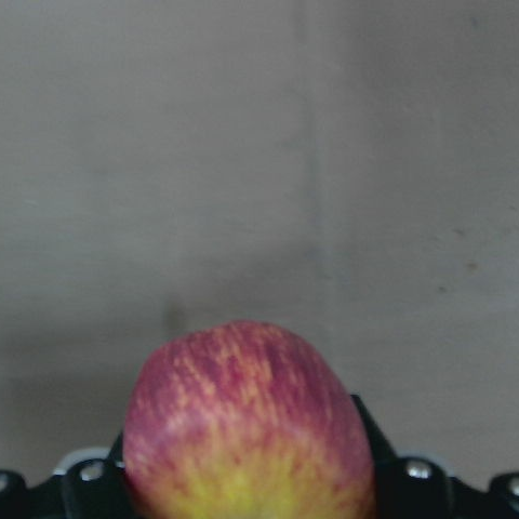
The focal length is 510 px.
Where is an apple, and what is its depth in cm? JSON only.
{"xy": [243, 427], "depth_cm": 10.3}
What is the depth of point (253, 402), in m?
0.11
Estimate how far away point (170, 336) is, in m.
0.21
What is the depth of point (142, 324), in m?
0.21
